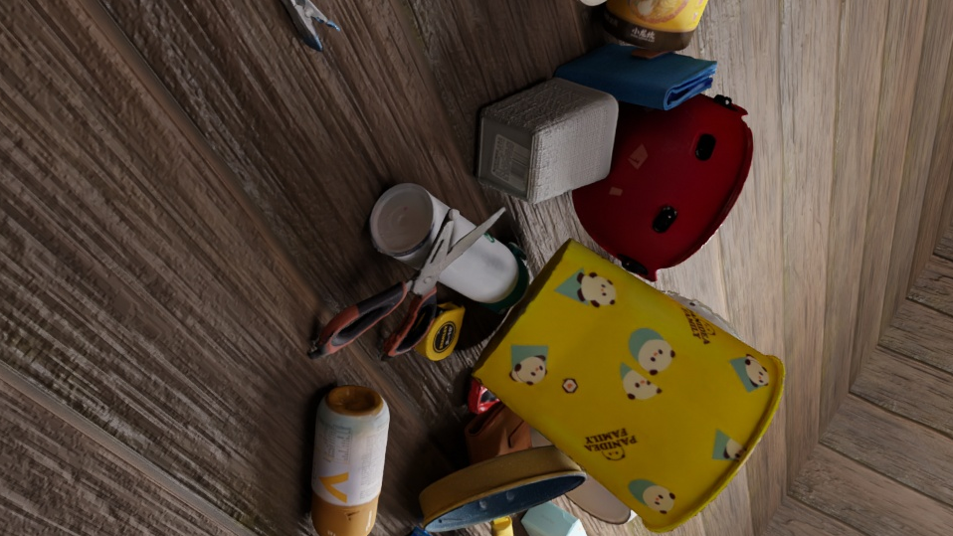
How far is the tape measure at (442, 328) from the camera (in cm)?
93.5
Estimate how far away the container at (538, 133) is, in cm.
89.3
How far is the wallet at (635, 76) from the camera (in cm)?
92.9
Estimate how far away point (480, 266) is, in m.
0.845
